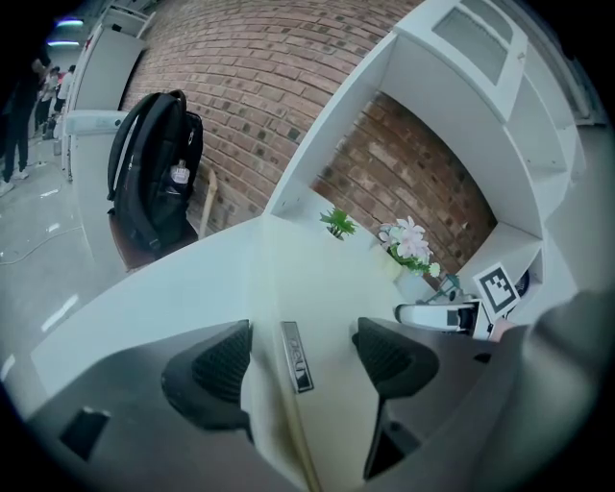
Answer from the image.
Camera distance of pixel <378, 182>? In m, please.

The camera is 0.488 metres from pixel <378, 182>.

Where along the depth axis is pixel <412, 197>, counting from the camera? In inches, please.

18.8 inches, roughly.

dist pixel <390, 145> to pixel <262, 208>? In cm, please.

The distance is about 57.6 centimetres.

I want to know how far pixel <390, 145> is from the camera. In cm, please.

About 42.3 centimetres from the camera.

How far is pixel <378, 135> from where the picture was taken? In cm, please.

I'd estimate 42.0 centimetres.

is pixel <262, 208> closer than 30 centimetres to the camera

nope

